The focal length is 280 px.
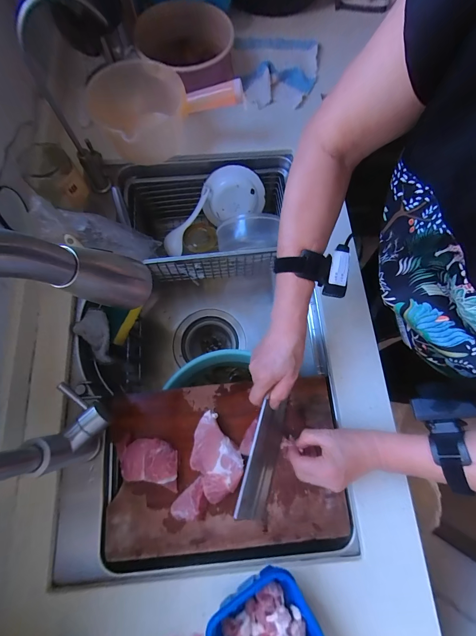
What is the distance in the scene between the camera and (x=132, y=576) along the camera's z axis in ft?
1.340

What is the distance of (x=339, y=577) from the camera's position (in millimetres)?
404

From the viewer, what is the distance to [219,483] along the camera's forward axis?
42.6 cm

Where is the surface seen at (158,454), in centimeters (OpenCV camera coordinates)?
(-12.5, 21.5, 44.3)

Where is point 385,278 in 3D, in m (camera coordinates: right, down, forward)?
(0.175, -0.047, 0.331)

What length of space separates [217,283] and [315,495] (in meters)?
0.541

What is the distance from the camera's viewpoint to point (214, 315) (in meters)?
0.739

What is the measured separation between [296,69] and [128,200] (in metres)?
0.511

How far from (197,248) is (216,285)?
142 mm

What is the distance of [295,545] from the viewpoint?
0.426m

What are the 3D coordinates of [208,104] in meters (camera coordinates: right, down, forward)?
(-0.056, -0.413, 0.543)

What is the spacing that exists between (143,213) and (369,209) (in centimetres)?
77.2

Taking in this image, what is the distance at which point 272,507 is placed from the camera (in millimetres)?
438

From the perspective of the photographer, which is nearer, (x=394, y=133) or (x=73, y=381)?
(x=394, y=133)

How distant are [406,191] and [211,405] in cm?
40.2

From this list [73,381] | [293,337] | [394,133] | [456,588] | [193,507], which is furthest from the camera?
[456,588]

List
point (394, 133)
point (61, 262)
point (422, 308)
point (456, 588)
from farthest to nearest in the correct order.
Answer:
1. point (456, 588)
2. point (422, 308)
3. point (394, 133)
4. point (61, 262)

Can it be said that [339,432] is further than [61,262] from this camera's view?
Yes

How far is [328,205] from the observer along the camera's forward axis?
1.134ft

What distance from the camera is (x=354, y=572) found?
0.401m

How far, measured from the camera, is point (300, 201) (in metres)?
0.341

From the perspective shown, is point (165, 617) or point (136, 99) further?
point (136, 99)

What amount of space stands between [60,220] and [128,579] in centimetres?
56.3
